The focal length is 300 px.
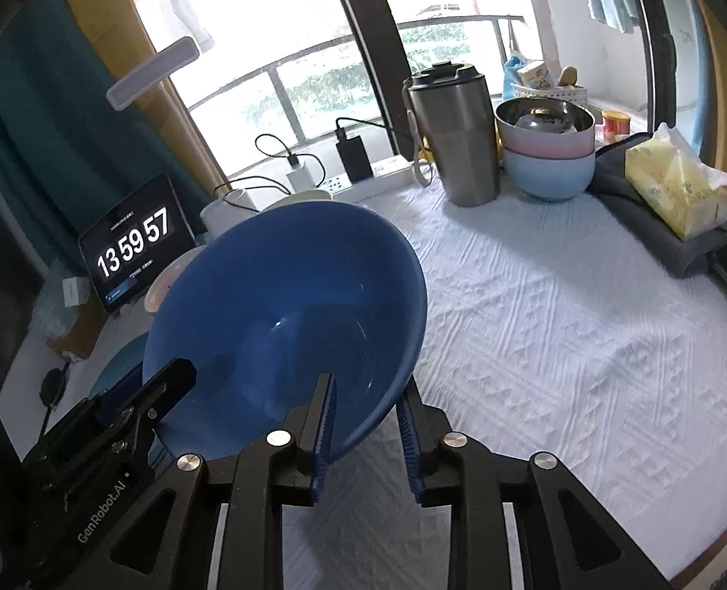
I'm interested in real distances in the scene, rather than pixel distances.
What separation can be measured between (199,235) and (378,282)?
0.47 metres

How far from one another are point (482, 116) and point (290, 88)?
178.4cm

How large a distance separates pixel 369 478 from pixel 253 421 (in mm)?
80

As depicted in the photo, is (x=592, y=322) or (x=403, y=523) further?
(x=592, y=322)

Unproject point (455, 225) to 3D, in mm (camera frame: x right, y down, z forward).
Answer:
(101, -78, 318)

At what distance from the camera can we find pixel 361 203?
418mm

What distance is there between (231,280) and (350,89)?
1.92 metres

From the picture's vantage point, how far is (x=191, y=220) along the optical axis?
18.90 inches

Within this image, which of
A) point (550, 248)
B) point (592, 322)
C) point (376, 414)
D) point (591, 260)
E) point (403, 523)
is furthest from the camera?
point (550, 248)

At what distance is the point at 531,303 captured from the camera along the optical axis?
21.4 cm

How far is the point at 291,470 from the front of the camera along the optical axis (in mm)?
70

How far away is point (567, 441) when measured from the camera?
0.14m

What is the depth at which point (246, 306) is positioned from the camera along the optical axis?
19.6 cm

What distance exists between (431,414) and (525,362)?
0.13m

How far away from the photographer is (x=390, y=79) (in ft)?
1.43

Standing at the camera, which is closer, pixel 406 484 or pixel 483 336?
pixel 406 484

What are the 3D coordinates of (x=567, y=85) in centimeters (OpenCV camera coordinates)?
(30.2, -31.4, 28.7)

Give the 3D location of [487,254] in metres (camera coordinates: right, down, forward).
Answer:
(0.119, -0.039, 0.269)

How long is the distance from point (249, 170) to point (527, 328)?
82.86 inches

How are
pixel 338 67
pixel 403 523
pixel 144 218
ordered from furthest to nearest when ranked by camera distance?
pixel 338 67
pixel 144 218
pixel 403 523

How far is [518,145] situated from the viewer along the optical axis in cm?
24.9

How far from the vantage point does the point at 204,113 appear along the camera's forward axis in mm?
1541

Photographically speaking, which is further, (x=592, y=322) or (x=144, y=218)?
(x=144, y=218)
